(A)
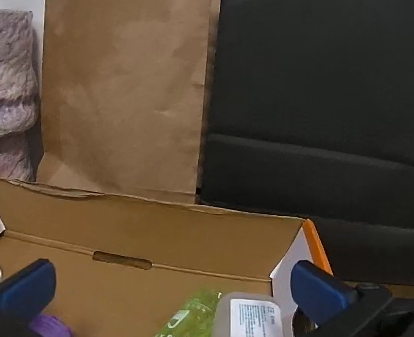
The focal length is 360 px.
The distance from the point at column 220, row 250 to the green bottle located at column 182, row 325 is 4 in.
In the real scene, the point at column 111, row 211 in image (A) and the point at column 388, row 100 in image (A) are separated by 11 in, point to point.
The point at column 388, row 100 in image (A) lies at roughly 11 in from the camera.
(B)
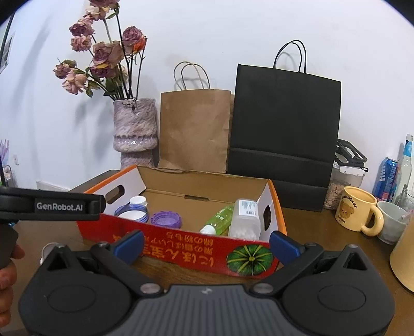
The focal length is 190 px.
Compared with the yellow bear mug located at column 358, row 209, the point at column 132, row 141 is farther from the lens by 6 in.
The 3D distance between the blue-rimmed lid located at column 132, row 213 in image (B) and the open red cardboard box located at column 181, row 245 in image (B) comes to 7 in.
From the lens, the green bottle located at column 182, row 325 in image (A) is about 9 in away.
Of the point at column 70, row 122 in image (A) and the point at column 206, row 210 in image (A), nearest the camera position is the point at column 206, row 210 in image (A).
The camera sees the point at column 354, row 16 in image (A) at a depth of 11 in.
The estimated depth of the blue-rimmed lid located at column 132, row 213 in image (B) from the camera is 15 in.
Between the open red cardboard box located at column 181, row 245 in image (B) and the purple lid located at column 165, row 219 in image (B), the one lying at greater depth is the purple lid.
